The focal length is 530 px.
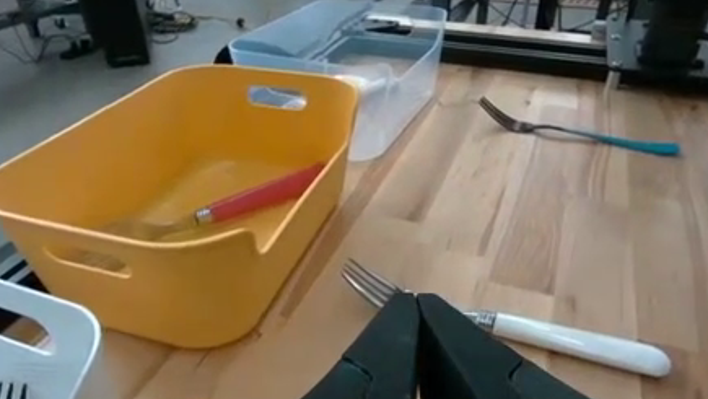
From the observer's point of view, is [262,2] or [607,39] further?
[262,2]

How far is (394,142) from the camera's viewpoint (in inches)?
18.24

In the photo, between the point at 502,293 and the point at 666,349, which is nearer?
the point at 666,349

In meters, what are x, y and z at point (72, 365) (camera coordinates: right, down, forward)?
(-0.108, 0.064, 0.202)

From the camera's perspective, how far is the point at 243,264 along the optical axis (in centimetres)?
23.9

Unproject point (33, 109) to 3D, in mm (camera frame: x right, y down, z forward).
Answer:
(-1652, -459, 2779)

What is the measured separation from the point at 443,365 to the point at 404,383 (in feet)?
0.048

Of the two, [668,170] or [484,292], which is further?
[668,170]

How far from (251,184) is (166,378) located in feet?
0.557

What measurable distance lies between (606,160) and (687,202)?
0.241ft

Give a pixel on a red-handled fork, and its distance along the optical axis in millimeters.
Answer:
(246, 197), 356 millimeters

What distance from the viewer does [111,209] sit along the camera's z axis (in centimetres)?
33.5

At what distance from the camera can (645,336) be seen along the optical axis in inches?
10.55

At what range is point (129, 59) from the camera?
3.358 meters

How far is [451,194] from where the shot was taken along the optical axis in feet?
1.280

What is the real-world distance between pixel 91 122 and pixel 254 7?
159.49 inches

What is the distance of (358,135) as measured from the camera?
0.418m

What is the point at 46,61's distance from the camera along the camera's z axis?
3407mm
